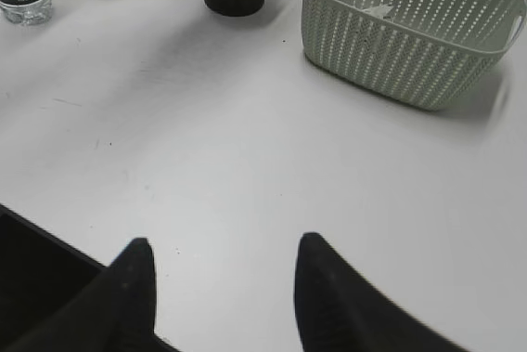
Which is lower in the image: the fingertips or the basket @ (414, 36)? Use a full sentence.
The fingertips are lower in the image.
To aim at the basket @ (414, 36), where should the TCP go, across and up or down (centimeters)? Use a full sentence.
To point right at the basket, I need to shift 17.2 cm right and 1.8 cm up.
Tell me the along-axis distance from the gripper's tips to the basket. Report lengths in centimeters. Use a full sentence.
Only counting the approach direction, the basket is forward of the fingertip plane by 31.8 cm.
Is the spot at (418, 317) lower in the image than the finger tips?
Yes.
